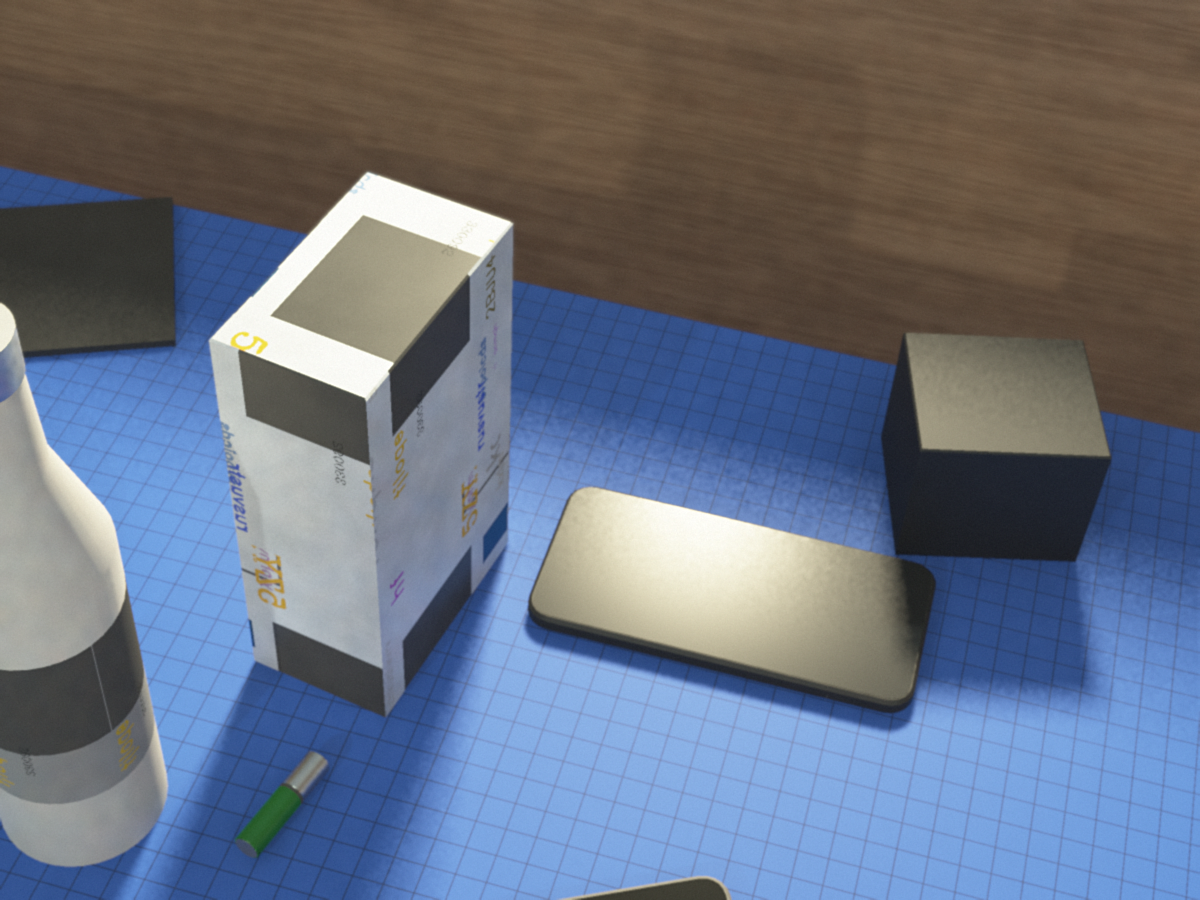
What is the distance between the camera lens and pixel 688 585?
0.768m

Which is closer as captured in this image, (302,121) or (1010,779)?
(1010,779)

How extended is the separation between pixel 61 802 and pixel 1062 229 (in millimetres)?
616

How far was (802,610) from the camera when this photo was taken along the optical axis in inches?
29.99

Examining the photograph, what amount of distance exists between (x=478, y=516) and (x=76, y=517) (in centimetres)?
19.8

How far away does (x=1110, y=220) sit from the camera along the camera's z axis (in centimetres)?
100.6

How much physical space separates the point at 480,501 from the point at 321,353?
0.140 meters

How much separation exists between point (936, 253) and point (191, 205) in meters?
0.462

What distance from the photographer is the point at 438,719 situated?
727 mm

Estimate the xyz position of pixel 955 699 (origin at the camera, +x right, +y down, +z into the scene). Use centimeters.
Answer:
(13.9, 9.8, 74.5)

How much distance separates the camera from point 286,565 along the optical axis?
687 millimetres

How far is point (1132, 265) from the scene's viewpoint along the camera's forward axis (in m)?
1.022

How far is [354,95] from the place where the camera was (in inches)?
42.82

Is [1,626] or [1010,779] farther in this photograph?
[1010,779]

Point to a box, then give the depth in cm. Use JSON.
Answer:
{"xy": [992, 447], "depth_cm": 75.1}

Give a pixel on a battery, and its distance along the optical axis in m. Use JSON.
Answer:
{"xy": [282, 804], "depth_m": 0.686}

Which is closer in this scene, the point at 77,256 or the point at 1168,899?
the point at 1168,899

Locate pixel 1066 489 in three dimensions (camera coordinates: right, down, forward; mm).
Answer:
(187, 16, 764)

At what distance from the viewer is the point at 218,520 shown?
79.2 centimetres
